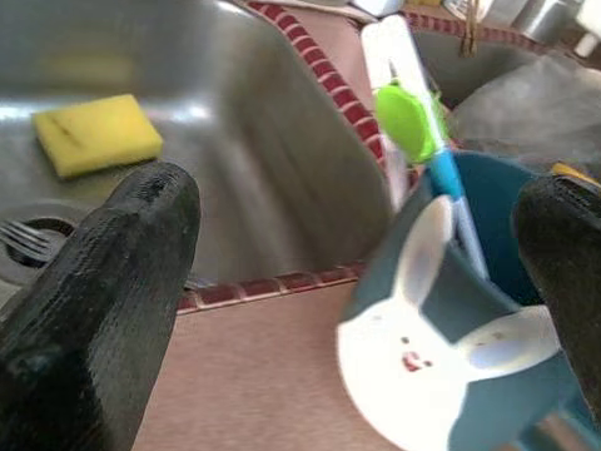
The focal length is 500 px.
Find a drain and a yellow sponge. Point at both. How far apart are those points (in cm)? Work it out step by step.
Drain: at (58, 219), depth ≈ 40.8 cm
Yellow sponge: at (99, 133), depth ≈ 45.3 cm
Gap in the image plane ≈ 7.4 cm
Depth gap = 45.3 - 40.8 = 4.5 cm
Straight-line distance = √(gap in the image plane² + depth gap²) = √(7.4² + 4.5²) = 8.7 cm
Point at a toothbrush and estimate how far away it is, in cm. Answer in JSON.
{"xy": [441, 167], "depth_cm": 16.5}
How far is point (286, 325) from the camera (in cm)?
21.5
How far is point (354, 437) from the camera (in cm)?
18.9
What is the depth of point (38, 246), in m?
0.385
